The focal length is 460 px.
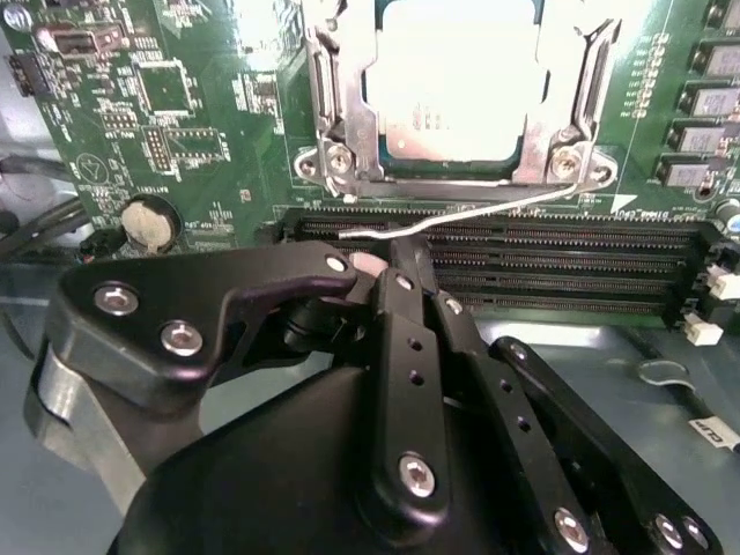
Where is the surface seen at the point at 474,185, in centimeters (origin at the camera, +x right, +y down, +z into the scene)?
(3.4, -2.9, 14.8)

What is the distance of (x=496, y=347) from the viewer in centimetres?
11.7

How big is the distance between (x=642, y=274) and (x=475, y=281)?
0.057 metres

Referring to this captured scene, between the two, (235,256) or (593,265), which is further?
(593,265)

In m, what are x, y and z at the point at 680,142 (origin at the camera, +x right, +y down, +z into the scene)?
(0.088, -0.037, 0.128)

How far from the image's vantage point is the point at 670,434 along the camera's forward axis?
14.6 cm

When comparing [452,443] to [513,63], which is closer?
[452,443]

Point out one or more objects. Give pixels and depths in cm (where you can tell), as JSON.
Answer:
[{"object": "motherboard socket", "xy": [347, 139], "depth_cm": 14.3}, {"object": "thin wire socket lever", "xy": [486, 212]}, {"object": "cpu", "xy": [457, 82], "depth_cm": 12.8}]

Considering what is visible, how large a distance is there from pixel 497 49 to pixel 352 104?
0.043 meters

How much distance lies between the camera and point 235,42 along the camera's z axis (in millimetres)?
137

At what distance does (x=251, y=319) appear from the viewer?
0.092 meters

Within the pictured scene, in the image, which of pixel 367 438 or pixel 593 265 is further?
pixel 593 265

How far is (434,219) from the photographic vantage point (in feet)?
0.519

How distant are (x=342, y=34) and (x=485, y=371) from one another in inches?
3.83

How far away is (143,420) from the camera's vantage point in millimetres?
65

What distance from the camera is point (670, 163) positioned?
133 mm

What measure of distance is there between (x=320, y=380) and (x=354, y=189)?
0.090 m

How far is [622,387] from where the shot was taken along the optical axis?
0.163 m
